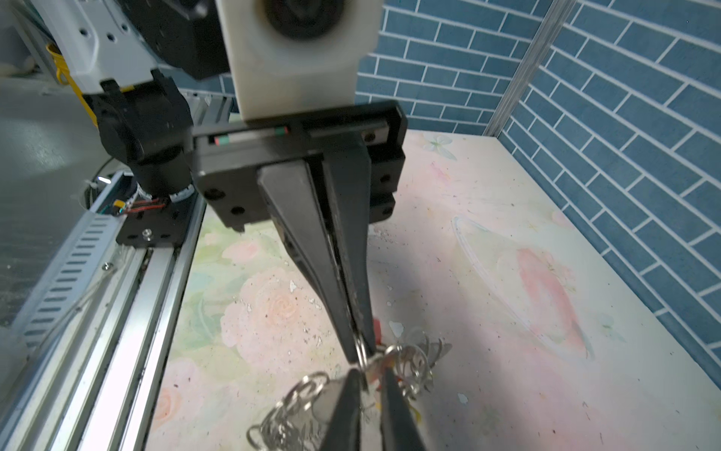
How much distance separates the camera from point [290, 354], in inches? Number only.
11.0

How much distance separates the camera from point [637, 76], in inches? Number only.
18.5

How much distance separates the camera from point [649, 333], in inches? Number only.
15.8

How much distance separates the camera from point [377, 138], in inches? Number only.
4.8

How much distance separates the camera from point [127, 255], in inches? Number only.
12.2

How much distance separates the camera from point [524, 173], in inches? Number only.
25.4

